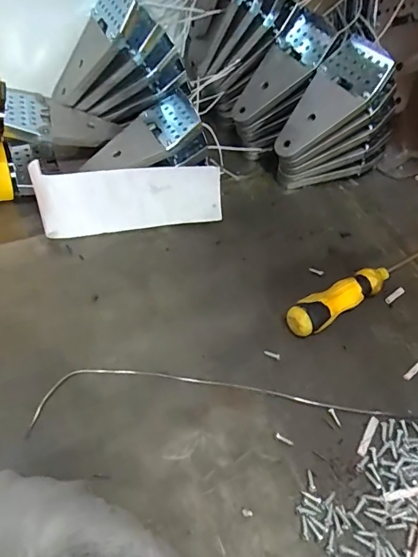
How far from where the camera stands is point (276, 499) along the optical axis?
0.990ft

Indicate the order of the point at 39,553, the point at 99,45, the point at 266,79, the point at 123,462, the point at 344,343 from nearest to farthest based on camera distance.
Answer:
1. the point at 39,553
2. the point at 123,462
3. the point at 344,343
4. the point at 99,45
5. the point at 266,79

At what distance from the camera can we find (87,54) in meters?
0.444

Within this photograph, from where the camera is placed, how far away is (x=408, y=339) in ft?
1.273

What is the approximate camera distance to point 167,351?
365mm

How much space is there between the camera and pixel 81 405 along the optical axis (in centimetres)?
32.7

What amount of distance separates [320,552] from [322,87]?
42.0 centimetres

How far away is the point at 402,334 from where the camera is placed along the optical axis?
390 millimetres

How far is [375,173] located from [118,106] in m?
0.322

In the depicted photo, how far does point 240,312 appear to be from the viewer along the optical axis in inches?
15.64

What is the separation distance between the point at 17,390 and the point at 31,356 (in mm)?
28

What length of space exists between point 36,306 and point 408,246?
378 mm

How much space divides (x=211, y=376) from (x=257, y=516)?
10.3 centimetres

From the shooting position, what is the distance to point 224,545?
11.12 inches

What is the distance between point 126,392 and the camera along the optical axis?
337 mm

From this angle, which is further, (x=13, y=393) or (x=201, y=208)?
(x=201, y=208)

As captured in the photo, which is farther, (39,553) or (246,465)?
(246,465)

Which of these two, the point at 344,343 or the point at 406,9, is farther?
the point at 406,9

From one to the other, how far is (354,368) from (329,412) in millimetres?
49

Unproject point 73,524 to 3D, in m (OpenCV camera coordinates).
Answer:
(-0.065, 0.117, 0.214)

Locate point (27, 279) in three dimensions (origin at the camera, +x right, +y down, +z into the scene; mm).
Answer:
(-163, 1, 391)

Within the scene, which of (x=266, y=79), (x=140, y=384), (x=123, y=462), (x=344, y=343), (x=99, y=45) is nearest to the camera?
(x=123, y=462)

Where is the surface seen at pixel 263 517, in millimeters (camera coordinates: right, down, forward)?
(36, 156, 294)
